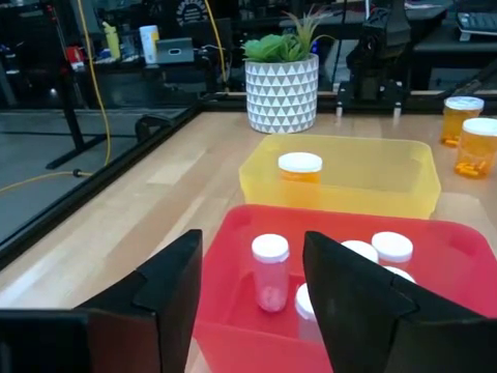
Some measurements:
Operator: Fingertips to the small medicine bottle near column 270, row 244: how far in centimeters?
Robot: Approx. 14.0 centimeters.
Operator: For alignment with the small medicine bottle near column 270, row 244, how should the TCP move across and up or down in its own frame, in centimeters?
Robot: Right by 2.3 centimeters, down by 6.6 centimeters.
